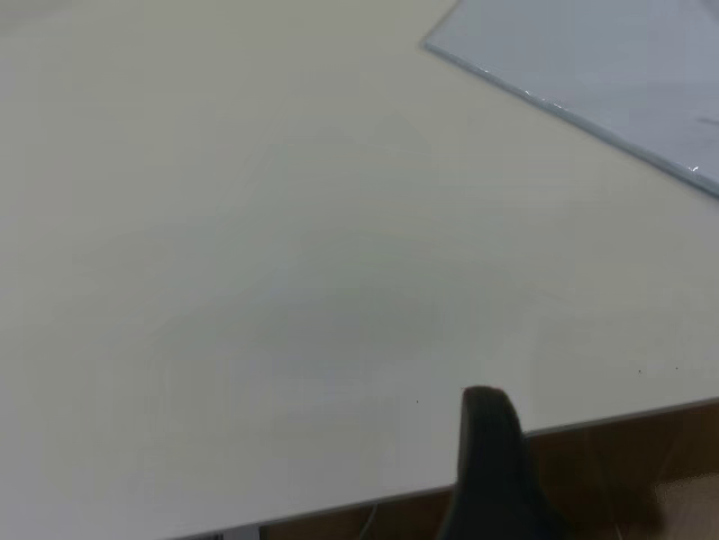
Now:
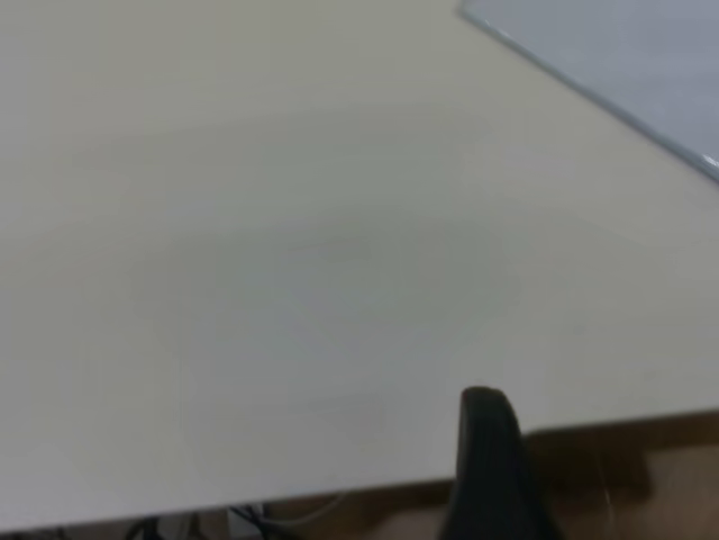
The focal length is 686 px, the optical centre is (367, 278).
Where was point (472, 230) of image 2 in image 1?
[447, 241]
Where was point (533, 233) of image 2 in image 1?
[508, 240]
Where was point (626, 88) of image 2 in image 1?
[587, 99]
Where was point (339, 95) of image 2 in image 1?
[309, 123]
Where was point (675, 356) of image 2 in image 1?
[661, 350]
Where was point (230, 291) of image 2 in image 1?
[209, 317]
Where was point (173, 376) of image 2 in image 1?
[153, 405]
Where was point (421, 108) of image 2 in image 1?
[390, 130]
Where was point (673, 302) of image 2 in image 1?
[653, 297]
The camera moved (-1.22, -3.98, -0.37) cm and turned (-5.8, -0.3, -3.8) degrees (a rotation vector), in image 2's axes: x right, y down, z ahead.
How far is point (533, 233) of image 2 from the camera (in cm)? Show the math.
Same point in image 1: (508, 240)
Lens distortion: small
Without the rotation = (508, 240) rotated by (5.8, 0.3, 3.8) degrees = (518, 179)
Disparity in y = 179 − 233 = -54 px
Pixels from centre = 179 − 278 = -99 px
Depth = (focal length × move down − pixels from centre × move ahead) / disparity = (686 × (-3.98) − (-99) × (-0.37)) / (-54) = (-2730.28 − 36.63) / (-54) = -2766.91 / (-54) = 51.2 cm
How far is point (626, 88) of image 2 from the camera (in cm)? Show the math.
Same point in image 1: (587, 99)
Lens distortion: small
Without the rotation = (587, 99) rotated by (5.8, 0.3, 3.8) degrees = (612, 38)
Disparity in y = 38 − 88 = -50 px
Pixels from centre = 38 − 278 = -240 px
Depth = (focal length × move down − pixels from centre × move ahead) / disparity = (686 × (-3.98) − (-240) × (-0.37)) / (-50) = (-2730.28 − 88.8) / (-50) = -2819.08 / (-50) = 56.4 cm
